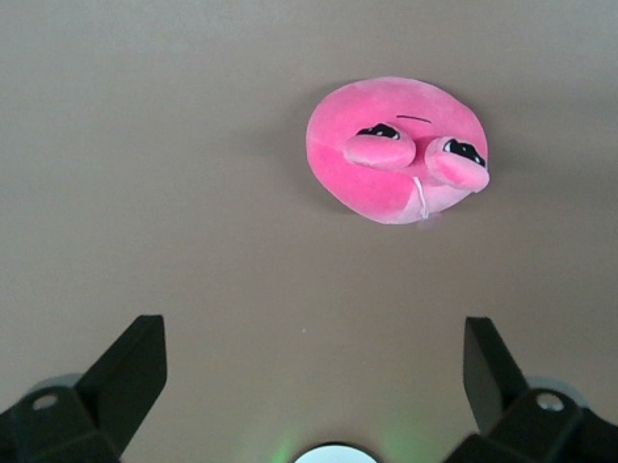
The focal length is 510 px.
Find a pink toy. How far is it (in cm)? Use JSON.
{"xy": [394, 146], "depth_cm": 42.9}
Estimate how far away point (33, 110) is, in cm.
60.4
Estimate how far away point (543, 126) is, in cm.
59.0
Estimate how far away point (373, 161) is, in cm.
43.2
